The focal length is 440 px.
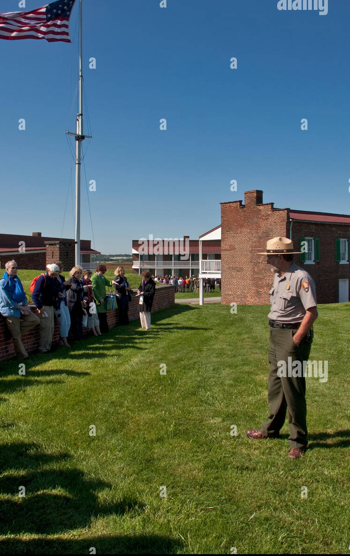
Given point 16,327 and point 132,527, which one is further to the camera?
point 16,327

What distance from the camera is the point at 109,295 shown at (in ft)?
39.4

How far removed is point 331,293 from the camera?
101 ft

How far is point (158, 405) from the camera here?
18.3ft

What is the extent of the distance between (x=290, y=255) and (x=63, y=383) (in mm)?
3864

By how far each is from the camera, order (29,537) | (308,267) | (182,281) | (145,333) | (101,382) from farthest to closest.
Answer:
(182,281) → (308,267) → (145,333) → (101,382) → (29,537)

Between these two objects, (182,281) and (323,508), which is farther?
(182,281)

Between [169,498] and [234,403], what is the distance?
8.02ft

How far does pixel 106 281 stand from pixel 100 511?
8851mm

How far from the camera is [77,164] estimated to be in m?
15.6

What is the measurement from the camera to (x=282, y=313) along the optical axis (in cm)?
439

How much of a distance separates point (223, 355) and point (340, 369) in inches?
86.7

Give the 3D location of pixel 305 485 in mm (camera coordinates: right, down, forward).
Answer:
(1072, 1701, 3662)

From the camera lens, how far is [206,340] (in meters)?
10.6

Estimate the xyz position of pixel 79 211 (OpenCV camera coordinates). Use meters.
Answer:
(-3.31, -2.29, 14.99)

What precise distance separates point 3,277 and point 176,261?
151ft

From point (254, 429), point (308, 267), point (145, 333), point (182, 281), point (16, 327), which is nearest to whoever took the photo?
point (254, 429)

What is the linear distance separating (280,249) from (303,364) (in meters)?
1.14

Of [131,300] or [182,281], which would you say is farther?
[182,281]

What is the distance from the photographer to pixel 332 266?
30817 mm

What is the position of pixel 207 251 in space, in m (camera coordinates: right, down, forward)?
(4.04, -3.32, 55.10)

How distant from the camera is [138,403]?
5.64 m

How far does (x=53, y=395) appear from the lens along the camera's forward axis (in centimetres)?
578
